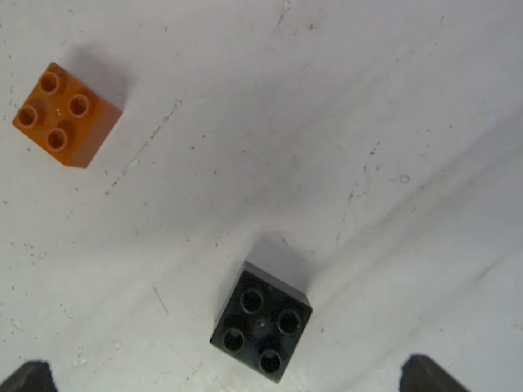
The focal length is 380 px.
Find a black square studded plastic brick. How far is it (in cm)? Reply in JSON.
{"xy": [260, 327], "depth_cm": 15.0}
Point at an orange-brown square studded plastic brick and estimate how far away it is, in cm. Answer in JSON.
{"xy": [68, 119], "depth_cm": 16.3}
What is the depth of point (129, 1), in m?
0.183
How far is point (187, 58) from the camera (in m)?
0.179
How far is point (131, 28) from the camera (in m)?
0.182
